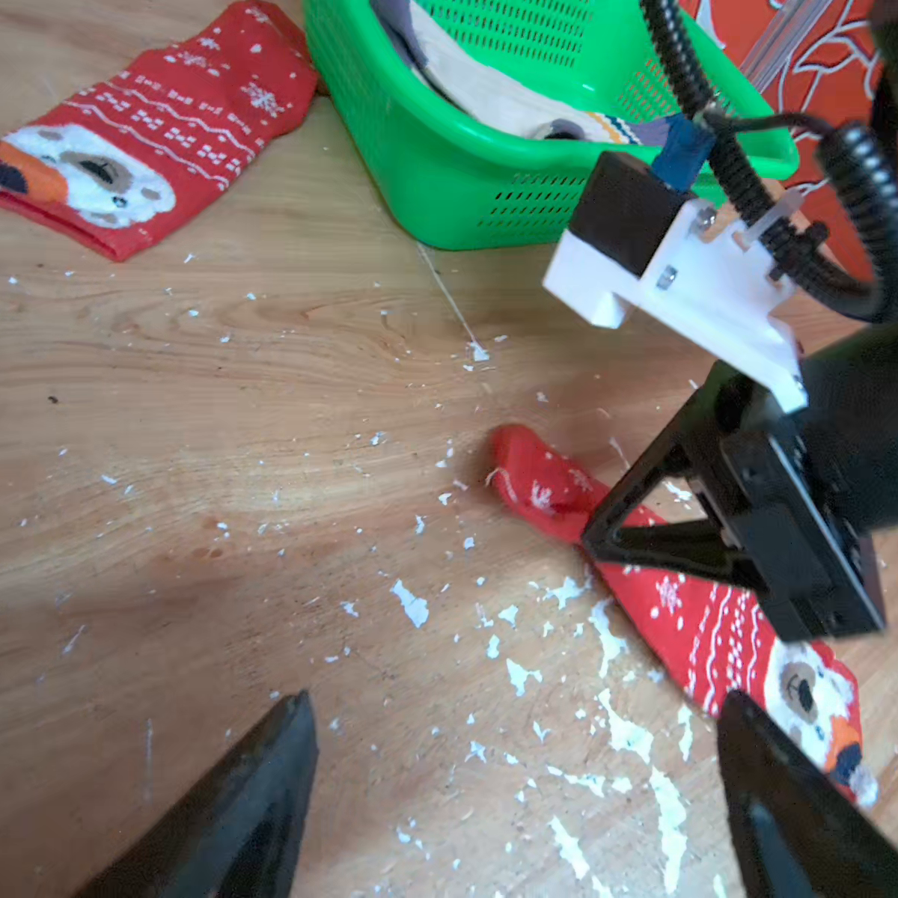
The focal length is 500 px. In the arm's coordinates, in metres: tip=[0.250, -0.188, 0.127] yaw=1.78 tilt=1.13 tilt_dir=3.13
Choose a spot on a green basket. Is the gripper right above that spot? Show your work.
Green basket: at (478, 188)
Spot straight below the gripper: (380, 763)
Gap right in the picture ≈ 0.004 m
Gap up in the picture ≈ 0.238 m
Picture right, in the arm's axes = (cos(yaw), sin(yaw)) = (cos(1.78), sin(1.78)) = (-0.208, 0.978)
Picture up, in the arm's axes = (-sin(yaw), cos(yaw)) = (-0.978, -0.208)
Move = gap right × picture right + gap up × picture up = 0.004 × (-0.208, 0.978) + 0.238 × (-0.978, -0.208) = (-0.234, -0.046) m
Target = tip + move = (0.250, -0.188) + (-0.234, -0.046) = (0.016, -0.234) m
Distance to move = √((-0.234)² + (-0.046)²) = 0.238 m
Lined up (within 0.02 m)? 0.238 ≥ 0.02, so no
